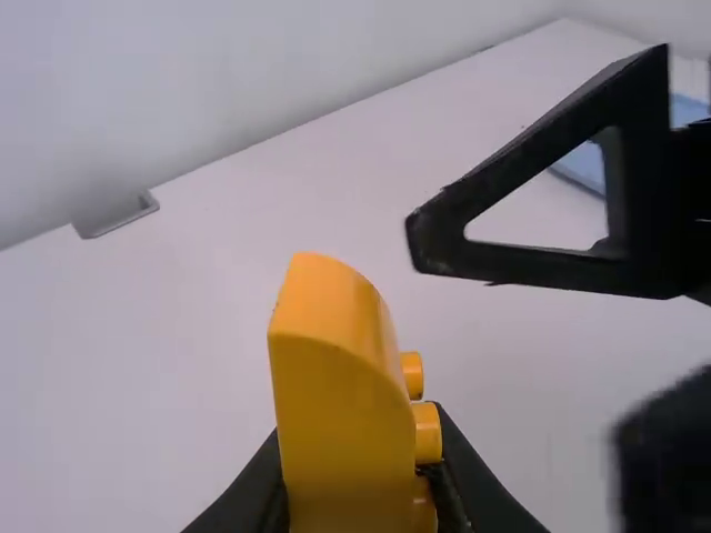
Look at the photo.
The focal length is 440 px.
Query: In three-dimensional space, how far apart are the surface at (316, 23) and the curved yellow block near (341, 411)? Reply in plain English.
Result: They're about 18.7 inches apart.
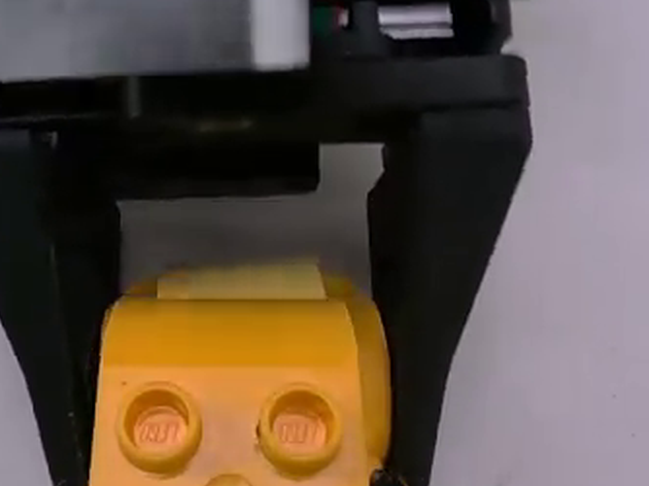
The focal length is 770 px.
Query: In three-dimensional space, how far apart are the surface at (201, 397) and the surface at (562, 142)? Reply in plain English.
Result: They're about 6.5 inches apart.
